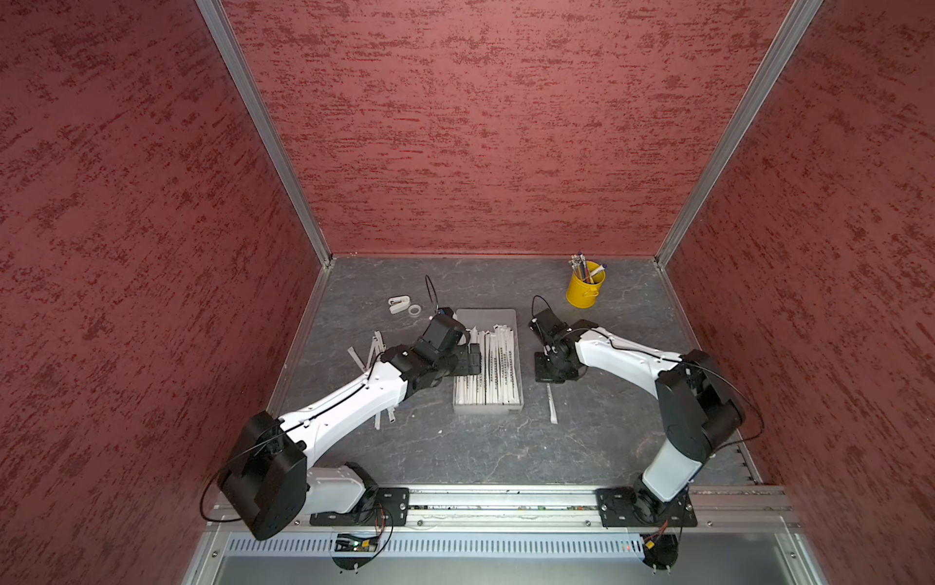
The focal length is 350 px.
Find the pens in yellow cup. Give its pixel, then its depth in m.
(577, 262), 0.977 m
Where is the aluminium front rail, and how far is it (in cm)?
(757, 506), 77.5 cm
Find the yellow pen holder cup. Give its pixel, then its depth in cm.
(580, 294), 105.1 cm
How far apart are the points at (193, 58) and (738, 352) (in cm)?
140.1
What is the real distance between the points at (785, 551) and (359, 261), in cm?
132.2
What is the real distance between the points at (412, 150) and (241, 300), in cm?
56.7
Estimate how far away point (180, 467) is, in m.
0.67
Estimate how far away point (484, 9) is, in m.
0.72
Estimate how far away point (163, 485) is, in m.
0.63
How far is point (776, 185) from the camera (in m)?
0.80
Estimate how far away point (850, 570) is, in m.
0.64
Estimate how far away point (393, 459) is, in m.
0.82
